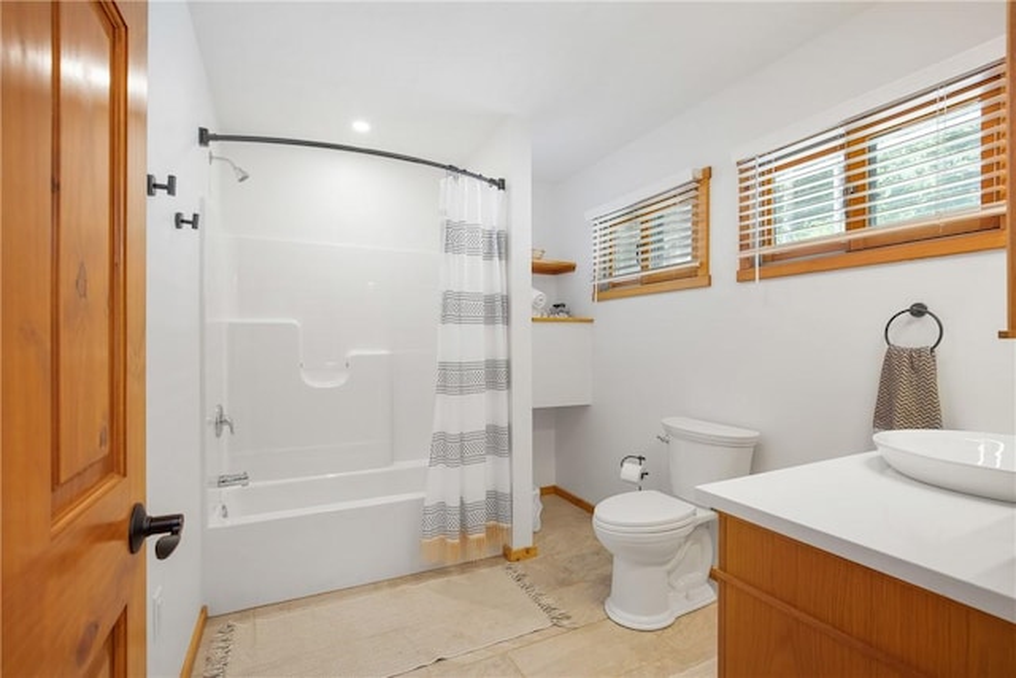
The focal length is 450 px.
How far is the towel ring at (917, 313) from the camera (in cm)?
156.5
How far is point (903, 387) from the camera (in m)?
1.519
